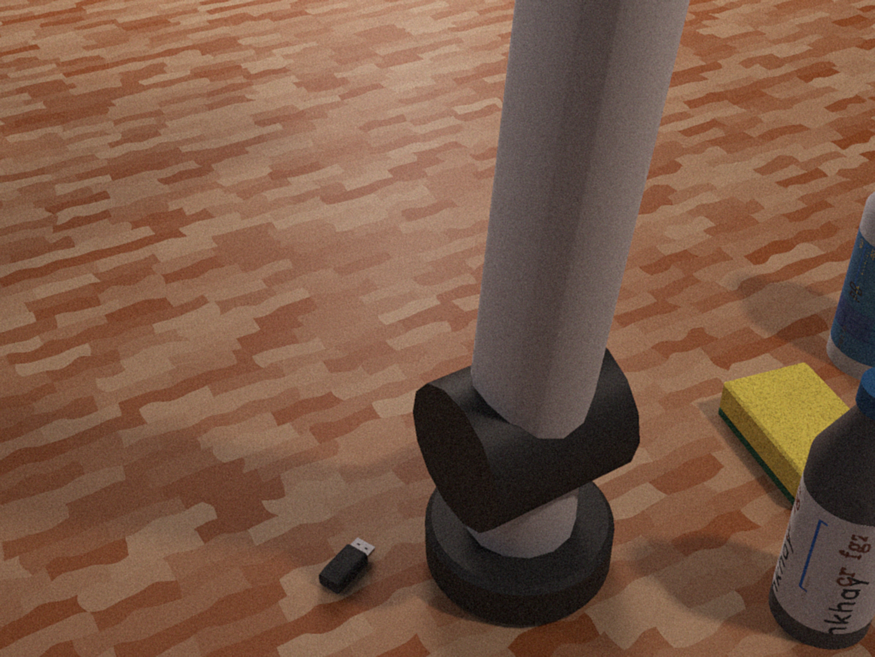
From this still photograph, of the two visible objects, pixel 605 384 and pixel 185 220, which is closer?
pixel 605 384

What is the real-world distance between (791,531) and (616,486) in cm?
14.4

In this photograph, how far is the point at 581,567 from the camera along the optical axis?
62.3 centimetres

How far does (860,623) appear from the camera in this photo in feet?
1.99

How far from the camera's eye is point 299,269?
3.031ft

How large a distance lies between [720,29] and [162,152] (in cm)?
69.5

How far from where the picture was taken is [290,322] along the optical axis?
86.5 centimetres

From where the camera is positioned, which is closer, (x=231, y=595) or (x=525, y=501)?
(x=525, y=501)

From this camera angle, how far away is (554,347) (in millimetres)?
517

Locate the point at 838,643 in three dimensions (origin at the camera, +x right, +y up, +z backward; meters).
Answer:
(0.230, -0.180, -0.615)

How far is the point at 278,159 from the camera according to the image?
107.6 centimetres

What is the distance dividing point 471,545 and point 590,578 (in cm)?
7.2

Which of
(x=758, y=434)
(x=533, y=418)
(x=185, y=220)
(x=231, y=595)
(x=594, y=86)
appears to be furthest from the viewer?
(x=185, y=220)

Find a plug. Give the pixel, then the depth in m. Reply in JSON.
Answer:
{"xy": [346, 565], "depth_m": 0.657}

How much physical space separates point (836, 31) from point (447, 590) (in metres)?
0.98

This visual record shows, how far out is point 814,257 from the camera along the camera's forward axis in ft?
3.06

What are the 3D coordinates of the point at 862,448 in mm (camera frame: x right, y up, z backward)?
(214, -60, -541)

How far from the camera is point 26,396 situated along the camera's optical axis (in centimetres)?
79.8
